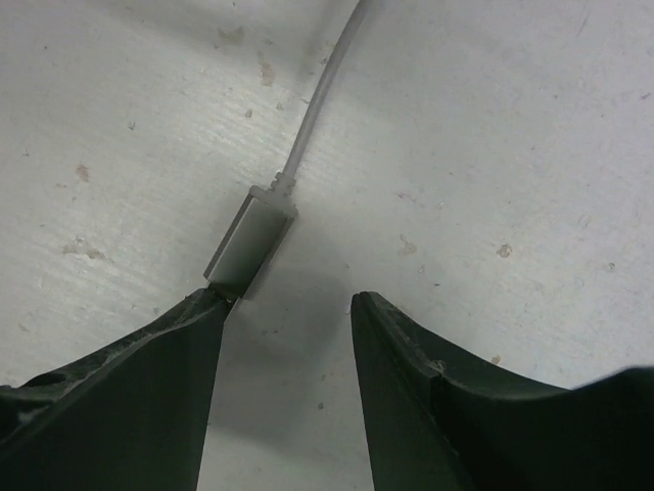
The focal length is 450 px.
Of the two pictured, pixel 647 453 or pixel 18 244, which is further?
pixel 18 244

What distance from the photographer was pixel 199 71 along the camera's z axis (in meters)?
0.147

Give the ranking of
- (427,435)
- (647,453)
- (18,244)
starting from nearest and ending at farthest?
(647,453)
(427,435)
(18,244)

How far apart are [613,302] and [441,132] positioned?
3.73 inches

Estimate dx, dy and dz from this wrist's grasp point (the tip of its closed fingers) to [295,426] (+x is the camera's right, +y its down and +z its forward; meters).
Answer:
(0.003, 0.049, 0.015)

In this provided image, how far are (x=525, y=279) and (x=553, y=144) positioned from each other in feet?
0.167

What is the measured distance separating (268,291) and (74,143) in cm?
8.3

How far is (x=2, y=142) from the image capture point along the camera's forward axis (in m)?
0.139

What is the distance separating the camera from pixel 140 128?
0.478ft

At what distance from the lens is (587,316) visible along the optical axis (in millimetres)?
177

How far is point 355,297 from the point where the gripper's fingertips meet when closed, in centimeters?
2.4

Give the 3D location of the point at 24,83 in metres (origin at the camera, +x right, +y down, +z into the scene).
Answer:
(-0.101, -0.054, 0.138)

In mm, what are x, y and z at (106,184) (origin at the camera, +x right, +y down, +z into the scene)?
(-75, -21, 145)

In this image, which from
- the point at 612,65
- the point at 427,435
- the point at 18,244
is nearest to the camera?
the point at 427,435

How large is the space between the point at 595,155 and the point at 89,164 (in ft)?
0.598

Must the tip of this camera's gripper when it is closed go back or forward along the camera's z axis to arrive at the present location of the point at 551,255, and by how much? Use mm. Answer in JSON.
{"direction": "forward", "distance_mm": 24}

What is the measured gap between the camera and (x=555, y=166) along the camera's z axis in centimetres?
16.9

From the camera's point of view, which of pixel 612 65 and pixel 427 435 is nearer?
pixel 427 435

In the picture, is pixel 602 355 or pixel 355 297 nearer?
pixel 355 297

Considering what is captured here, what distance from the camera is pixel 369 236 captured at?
161 mm

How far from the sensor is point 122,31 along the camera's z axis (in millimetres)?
142

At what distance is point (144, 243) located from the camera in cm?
14.9

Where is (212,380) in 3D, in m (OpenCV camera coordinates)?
(-0.035, 0.040, 0.131)

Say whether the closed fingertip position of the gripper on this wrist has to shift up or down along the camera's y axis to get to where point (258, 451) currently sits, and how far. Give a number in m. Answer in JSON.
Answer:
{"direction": "down", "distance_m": 0.058}

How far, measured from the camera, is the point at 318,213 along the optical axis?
6.20 inches

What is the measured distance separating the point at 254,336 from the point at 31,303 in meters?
0.078

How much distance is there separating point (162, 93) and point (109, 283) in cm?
6.8
